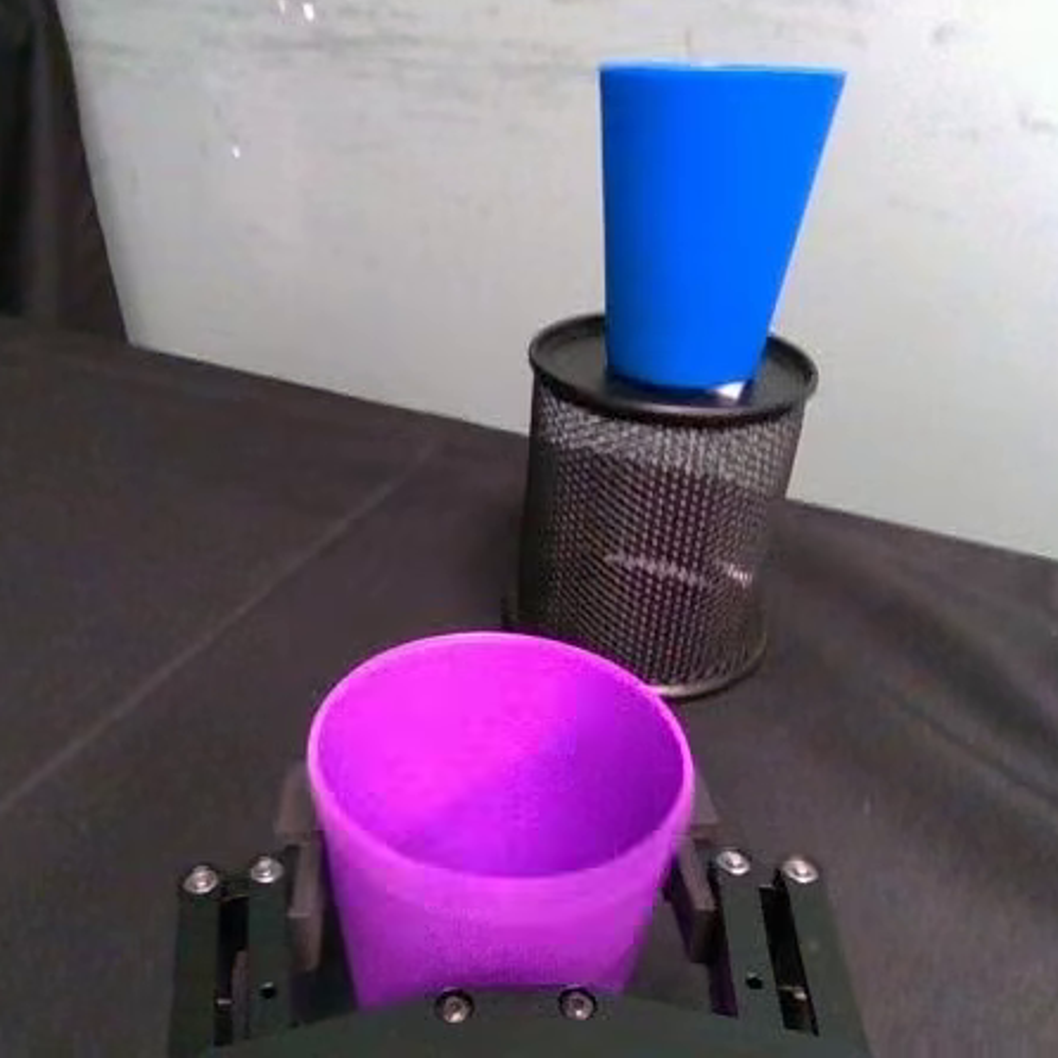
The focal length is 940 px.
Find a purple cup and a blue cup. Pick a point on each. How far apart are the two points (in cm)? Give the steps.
Purple cup: pixel (501, 779), depth ~ 16.5 cm
Blue cup: pixel (712, 145), depth ~ 22.7 cm
Offset in the image plane ~ 14.6 cm
Depth offset = 22.7 - 16.5 = 6.2 cm
Distance = sqrt(offset in the image plane**2 + depth offset**2) = sqrt(14.6**2 + 6.2**2) = 15.9 cm
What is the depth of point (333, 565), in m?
0.35
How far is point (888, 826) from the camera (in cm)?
24.3
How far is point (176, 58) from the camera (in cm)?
80.6
